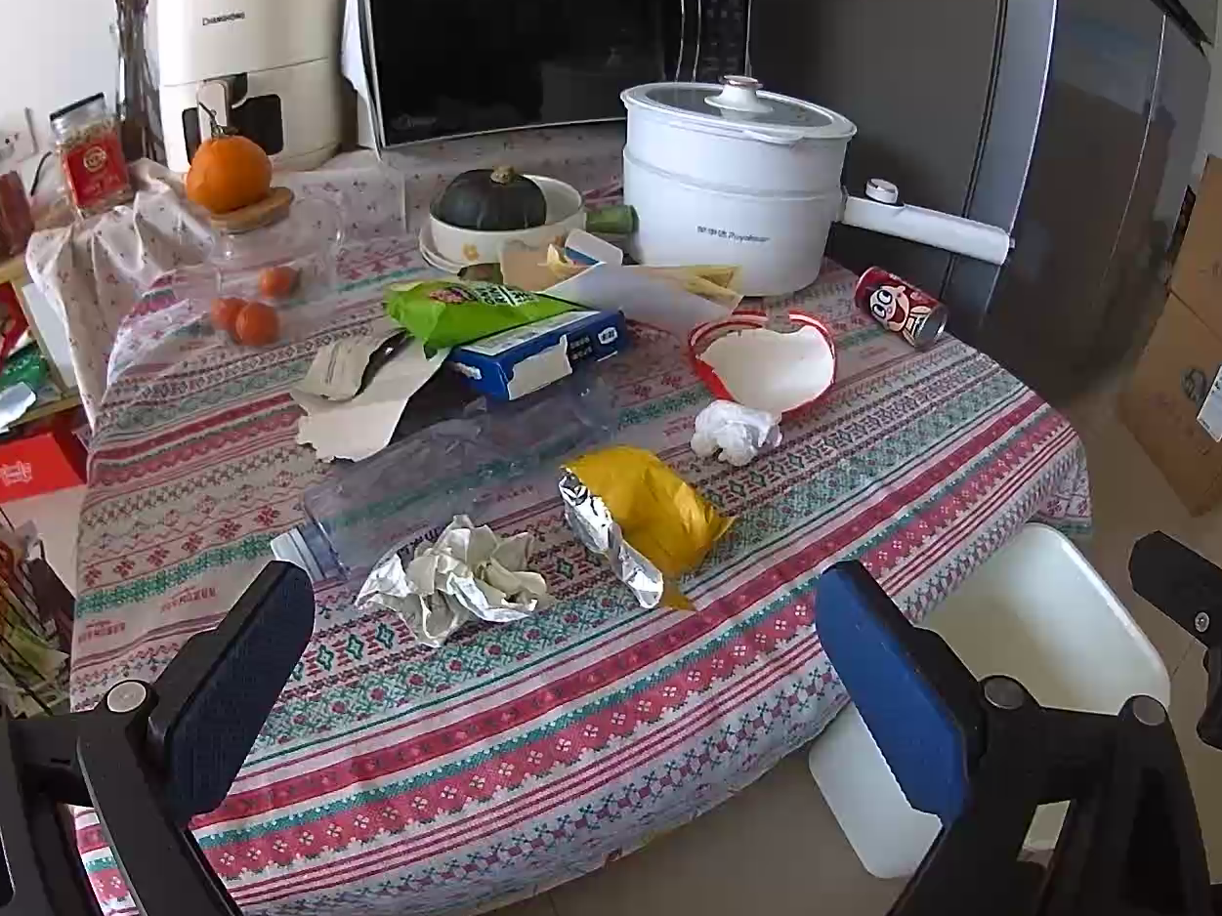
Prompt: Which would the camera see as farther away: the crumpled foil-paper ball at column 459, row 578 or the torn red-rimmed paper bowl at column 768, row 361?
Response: the torn red-rimmed paper bowl

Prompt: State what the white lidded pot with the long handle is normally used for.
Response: It is used for cooking food.

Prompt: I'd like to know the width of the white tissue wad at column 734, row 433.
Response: approximately 1.5 inches

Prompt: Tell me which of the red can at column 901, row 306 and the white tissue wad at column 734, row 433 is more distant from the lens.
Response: the red can

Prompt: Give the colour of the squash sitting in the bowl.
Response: dark green

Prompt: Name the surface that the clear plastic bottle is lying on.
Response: a table with a patterned cloth

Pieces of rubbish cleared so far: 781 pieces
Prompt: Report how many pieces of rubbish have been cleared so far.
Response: 781 pieces

